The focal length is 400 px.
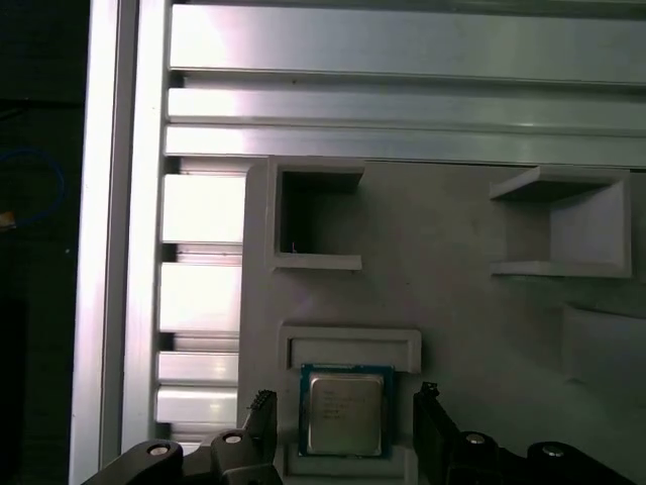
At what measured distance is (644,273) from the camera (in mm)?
176

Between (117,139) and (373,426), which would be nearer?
(373,426)

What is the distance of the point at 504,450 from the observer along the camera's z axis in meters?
0.113

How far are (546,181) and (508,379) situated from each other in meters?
0.087

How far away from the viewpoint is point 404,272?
0.573 feet

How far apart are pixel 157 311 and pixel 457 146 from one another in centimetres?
15.7

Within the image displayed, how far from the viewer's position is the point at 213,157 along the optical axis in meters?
0.184

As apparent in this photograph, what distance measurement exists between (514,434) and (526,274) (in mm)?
77

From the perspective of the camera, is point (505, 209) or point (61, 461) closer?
point (505, 209)

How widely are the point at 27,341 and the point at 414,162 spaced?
3.880 ft

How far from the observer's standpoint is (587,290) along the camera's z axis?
0.576ft

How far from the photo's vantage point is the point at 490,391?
0.568 ft

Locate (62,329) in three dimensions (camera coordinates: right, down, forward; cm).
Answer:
(-66.6, 21.0, 101.7)

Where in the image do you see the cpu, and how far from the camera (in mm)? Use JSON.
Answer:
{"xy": [345, 412], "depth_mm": 158}

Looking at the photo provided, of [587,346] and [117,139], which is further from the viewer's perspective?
[117,139]

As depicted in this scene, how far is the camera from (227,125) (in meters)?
0.184

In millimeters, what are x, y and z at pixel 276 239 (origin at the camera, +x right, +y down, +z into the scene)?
(-16, -3, 138)

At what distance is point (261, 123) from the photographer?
0.610 ft

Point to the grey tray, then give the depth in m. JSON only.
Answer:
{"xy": [465, 334], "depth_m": 0.174}
